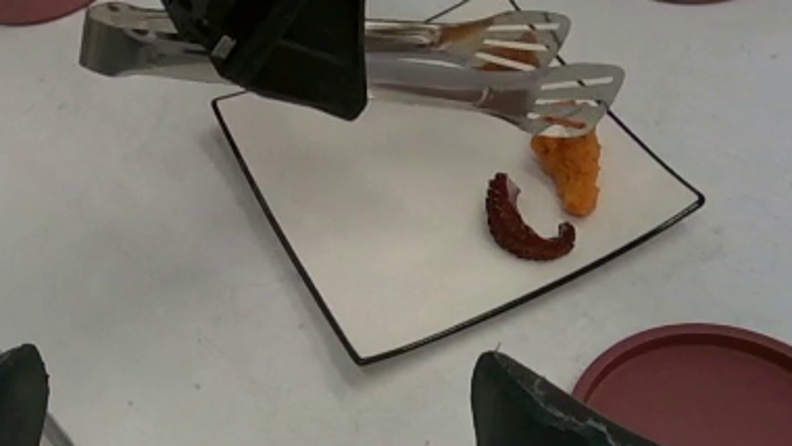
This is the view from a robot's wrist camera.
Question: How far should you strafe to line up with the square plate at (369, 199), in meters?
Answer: Right 0.052 m.

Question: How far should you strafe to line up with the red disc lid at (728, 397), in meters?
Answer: Right 0.222 m.

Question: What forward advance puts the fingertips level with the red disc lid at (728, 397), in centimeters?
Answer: ~12.8 cm.

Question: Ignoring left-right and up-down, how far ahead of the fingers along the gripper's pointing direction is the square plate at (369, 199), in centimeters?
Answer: ~26.5 cm.

